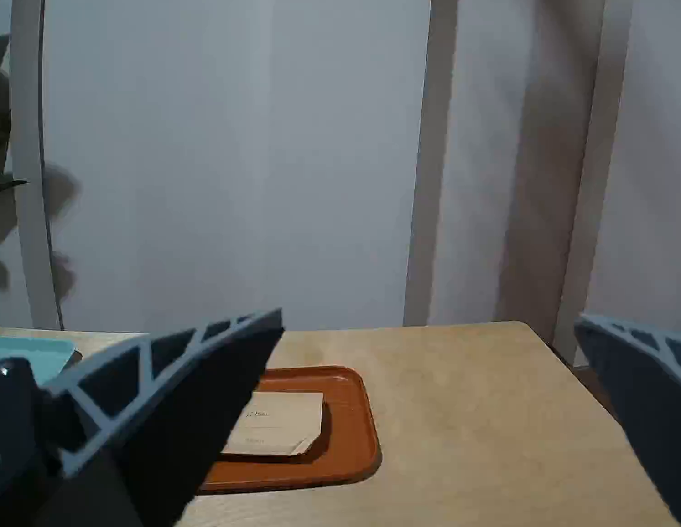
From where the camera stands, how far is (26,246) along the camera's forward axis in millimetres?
1504

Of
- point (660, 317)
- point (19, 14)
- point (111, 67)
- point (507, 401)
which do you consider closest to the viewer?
point (507, 401)

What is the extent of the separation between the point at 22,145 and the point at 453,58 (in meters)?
1.515

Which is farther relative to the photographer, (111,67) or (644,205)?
(644,205)

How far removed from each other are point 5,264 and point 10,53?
0.676m

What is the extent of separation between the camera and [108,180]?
5.261ft

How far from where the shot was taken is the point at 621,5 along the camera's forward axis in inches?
55.01

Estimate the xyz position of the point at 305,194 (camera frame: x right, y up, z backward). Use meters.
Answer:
(-0.127, 0.223, -1.510)

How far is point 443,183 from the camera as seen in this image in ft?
5.668

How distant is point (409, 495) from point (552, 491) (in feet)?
0.447

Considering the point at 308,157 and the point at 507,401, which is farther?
the point at 308,157

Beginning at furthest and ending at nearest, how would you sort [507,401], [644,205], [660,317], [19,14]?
1. [660,317]
2. [644,205]
3. [19,14]
4. [507,401]

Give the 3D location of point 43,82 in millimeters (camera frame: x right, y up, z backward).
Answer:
(-1039, 586, -1460)

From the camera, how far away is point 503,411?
0.513 meters

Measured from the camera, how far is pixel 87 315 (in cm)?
178.6

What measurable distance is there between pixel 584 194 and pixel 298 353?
1.604 metres

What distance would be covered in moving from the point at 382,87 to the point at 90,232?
1.166 meters

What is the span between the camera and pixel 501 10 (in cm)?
149.2

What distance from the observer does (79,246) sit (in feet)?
5.518

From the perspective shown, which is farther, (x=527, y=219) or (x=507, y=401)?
(x=527, y=219)

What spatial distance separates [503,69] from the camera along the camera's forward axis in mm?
1575

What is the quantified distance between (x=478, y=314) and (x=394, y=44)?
1211 millimetres

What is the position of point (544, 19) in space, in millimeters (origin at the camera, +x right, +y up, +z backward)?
(783, 956, -1513)
